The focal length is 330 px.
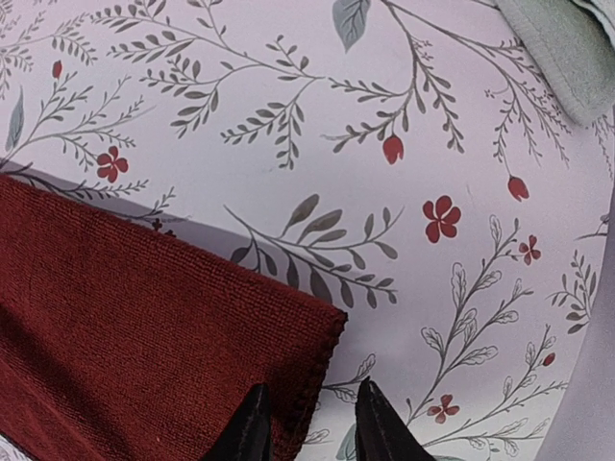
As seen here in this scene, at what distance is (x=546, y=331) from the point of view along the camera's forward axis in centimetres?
11.6

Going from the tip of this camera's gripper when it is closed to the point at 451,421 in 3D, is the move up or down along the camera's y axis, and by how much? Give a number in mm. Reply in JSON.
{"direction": "down", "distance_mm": 30}

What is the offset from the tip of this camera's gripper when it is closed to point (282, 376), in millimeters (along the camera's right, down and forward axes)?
(-10, -4, 5)

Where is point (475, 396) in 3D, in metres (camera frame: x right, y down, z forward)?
(0.071, 0.071, 0.115)

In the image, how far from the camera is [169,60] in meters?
0.111

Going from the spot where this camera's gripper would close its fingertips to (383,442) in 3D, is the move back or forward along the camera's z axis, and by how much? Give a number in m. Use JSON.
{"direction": "back", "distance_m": 0.034}

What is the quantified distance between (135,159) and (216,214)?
0.039 meters

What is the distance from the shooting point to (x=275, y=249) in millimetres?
112

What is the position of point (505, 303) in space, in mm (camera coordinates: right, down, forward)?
(80, 30, 115)

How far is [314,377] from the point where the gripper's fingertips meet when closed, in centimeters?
0.6

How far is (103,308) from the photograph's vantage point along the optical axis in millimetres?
103

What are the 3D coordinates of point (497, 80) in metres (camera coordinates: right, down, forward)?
(0.081, -0.064, 0.115)

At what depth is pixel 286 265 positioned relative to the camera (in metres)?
0.112

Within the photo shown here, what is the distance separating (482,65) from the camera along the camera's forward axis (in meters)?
0.115

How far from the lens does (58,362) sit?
0.101 meters

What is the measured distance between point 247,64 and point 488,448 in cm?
19.9

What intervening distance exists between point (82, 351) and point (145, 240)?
5.8 cm

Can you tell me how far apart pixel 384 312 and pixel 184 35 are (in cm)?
13.4

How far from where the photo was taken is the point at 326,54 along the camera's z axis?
0.370ft

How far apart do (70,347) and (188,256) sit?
0.071 metres

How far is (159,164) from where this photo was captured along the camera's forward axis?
4.35 inches

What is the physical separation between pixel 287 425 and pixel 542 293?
11.7 centimetres
